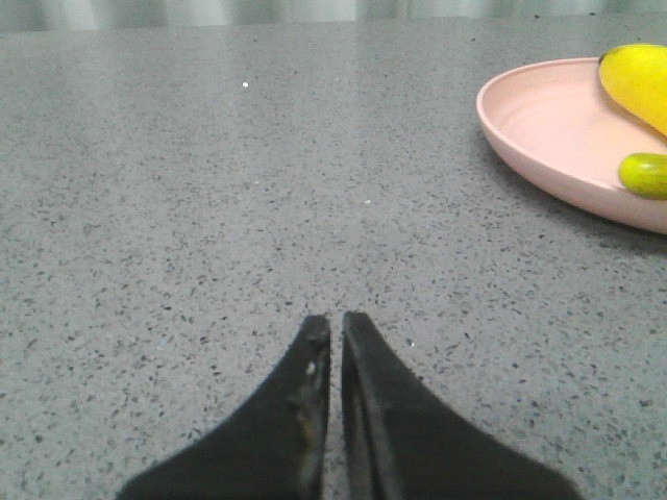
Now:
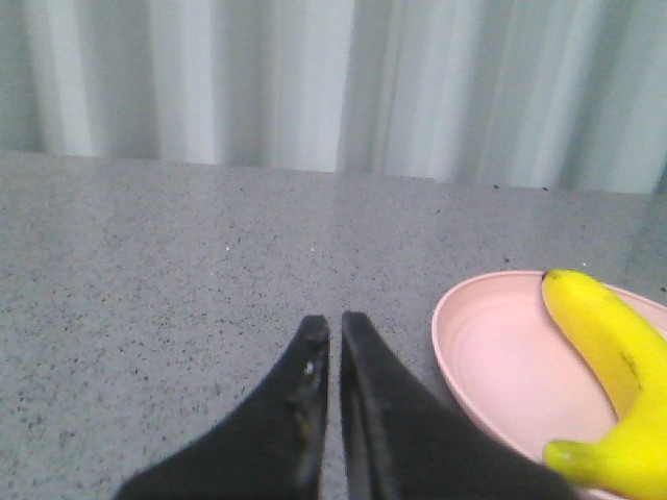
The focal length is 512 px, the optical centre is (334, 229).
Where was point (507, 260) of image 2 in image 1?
hidden
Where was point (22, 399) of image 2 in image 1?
[41, 202]
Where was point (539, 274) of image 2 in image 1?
[595, 60]
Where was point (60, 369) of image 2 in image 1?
[79, 179]
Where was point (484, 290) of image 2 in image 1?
[533, 80]
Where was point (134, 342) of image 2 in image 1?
[155, 156]
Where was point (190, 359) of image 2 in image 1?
[214, 165]
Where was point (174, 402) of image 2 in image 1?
[201, 196]
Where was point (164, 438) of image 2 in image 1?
[193, 222]
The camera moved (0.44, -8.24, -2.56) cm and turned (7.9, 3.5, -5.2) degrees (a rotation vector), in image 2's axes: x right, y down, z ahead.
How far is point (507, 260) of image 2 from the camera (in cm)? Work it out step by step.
Same point in image 1: hidden, so can't triangulate
Depth ≈ 46.8 cm
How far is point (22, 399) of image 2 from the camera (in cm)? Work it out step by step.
Same point in image 1: (41, 202)
Lens distortion: small
Corrected for the turn = (41, 202) rotated by (-7.9, -3.5, 5.2) degrees = (-1, 244)
Parallax in y = 244 − 399 = -155 px
Pixels from centre = 244 − 229 = 15 px
Depth = (focal length × move down − pixels from centre × move ahead) ÷ parallax = (512 × (-8.24) − 15 × (-2.56)) ÷ (-155) = (-4218.88 − (-38.4)) ÷ (-155) = -4180.48 ÷ (-155) = 27.0 cm
